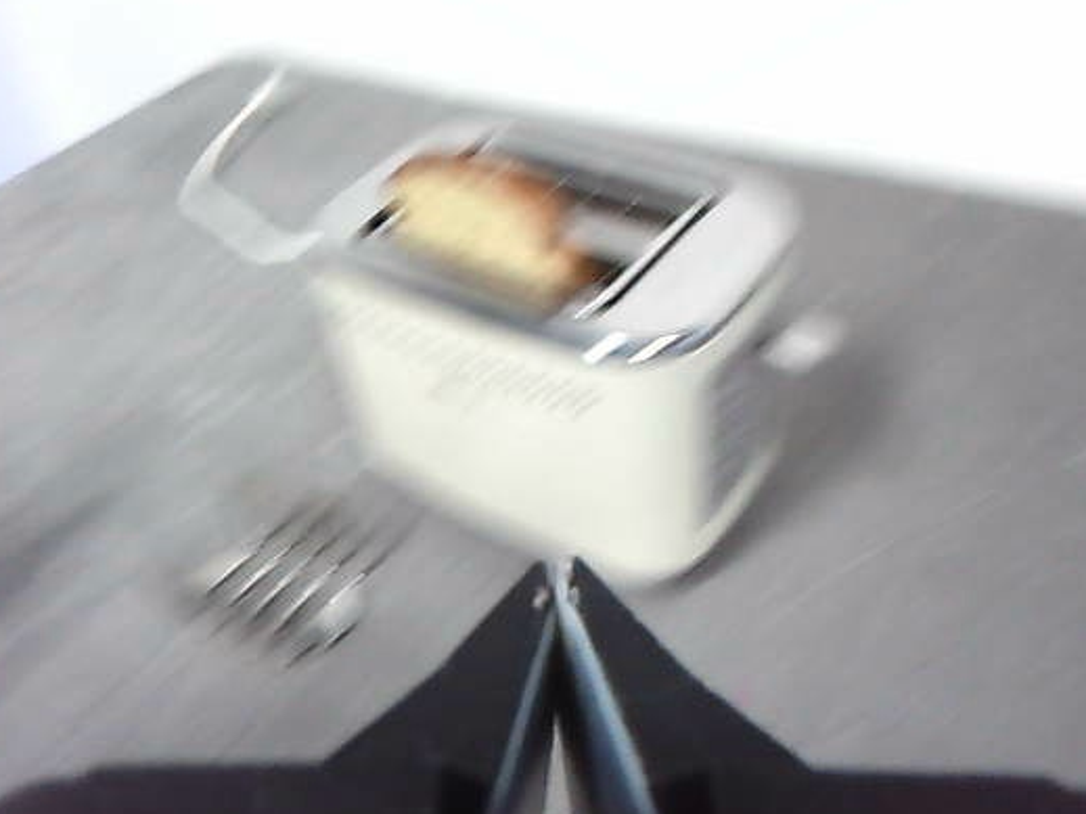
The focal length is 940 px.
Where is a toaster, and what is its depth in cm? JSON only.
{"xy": [605, 427], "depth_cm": 44.5}
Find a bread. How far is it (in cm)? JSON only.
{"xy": [484, 216], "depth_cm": 47.1}
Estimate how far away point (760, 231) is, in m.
0.460
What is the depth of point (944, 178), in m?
0.795
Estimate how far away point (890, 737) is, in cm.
45.6
